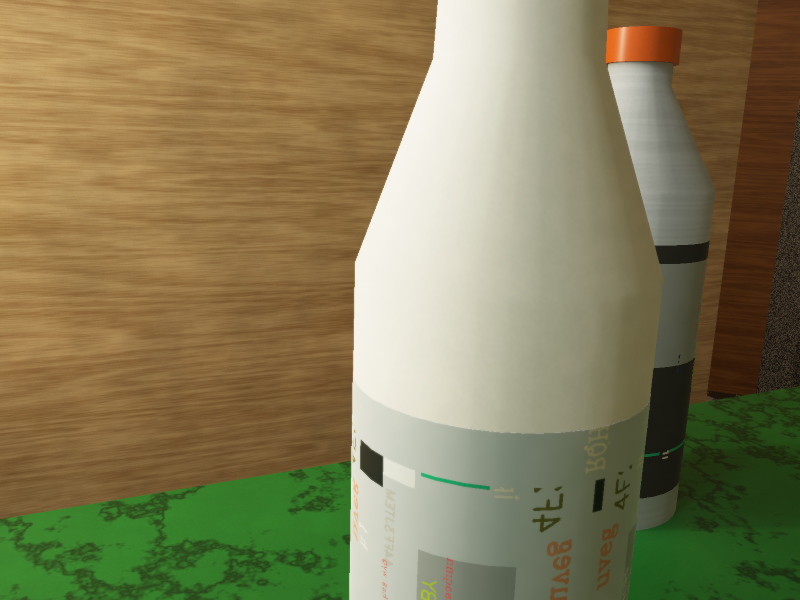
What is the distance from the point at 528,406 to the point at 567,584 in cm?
3.6

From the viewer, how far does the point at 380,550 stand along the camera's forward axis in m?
0.139

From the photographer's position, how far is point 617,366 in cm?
12.5

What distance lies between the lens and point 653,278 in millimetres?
129

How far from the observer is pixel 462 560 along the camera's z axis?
0.129 metres

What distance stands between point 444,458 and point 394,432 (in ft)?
0.036

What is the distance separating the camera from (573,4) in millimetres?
122

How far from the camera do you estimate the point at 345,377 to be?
2.328 feet

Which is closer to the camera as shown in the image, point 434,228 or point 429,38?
point 434,228

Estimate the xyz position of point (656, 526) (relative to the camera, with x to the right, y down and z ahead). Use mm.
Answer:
(111, 98, 317)

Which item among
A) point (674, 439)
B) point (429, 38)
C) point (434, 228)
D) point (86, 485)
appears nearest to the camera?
point (434, 228)

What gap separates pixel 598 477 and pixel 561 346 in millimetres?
27

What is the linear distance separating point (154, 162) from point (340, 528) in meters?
0.396

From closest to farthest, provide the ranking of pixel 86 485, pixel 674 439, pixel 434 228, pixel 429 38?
pixel 434 228 < pixel 674 439 < pixel 86 485 < pixel 429 38

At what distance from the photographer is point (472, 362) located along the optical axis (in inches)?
4.76

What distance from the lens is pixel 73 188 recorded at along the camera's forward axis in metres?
0.575

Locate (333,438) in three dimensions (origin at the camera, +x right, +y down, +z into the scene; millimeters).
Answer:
(-65, 136, 719)

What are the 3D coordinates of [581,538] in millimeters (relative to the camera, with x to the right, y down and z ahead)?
(32, 42, 130)

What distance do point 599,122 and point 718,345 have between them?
2547 mm

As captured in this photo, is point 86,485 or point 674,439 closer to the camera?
point 674,439

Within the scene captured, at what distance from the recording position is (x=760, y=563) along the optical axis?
11.48 inches

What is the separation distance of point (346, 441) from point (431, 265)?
623 millimetres

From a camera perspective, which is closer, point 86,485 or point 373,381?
point 373,381
